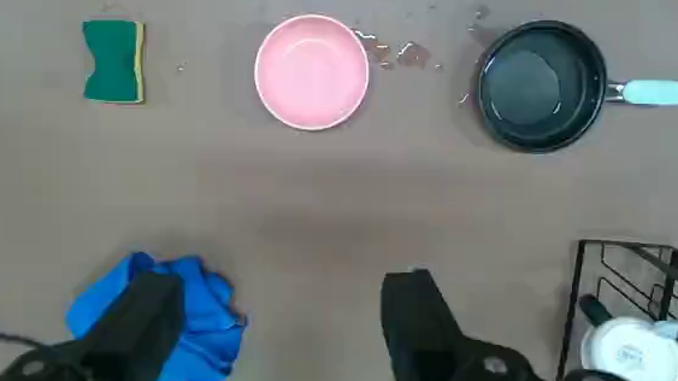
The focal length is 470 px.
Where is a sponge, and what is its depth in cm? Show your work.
Position in the image: (115, 40)
Edge pixels: (113, 19), (113, 101)
Apparent span = 101 - 19 = 82 px
True span ≈ 10.3 cm
Depth = focal length × true span / apparent span = 470 × 10.3 / 82 = 59.0 cm
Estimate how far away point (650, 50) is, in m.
0.59
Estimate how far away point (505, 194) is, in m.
0.62
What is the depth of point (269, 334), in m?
0.66
